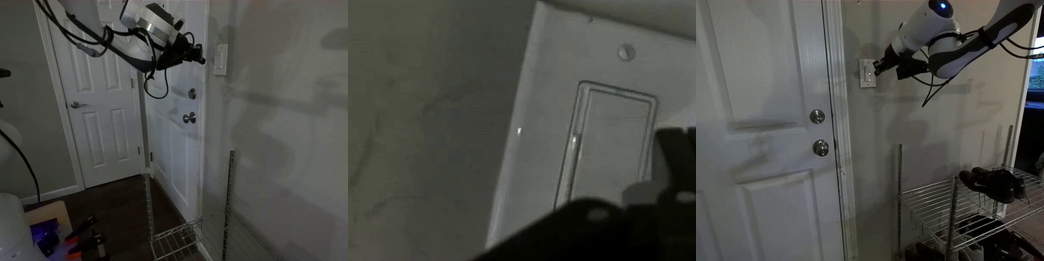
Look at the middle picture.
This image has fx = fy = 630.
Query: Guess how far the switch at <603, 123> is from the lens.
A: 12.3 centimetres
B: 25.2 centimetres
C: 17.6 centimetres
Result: B: 25.2 centimetres
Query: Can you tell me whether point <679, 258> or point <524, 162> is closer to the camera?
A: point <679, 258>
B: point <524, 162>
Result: A: point <679, 258>
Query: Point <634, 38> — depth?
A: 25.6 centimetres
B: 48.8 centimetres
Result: A: 25.6 centimetres
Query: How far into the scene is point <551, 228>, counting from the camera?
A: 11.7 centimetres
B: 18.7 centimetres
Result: A: 11.7 centimetres
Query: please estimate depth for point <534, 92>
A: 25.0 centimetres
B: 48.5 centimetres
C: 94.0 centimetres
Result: A: 25.0 centimetres
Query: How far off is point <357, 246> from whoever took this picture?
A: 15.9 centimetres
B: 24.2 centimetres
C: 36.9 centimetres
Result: B: 24.2 centimetres
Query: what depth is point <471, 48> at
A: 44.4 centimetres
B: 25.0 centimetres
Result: B: 25.0 centimetres
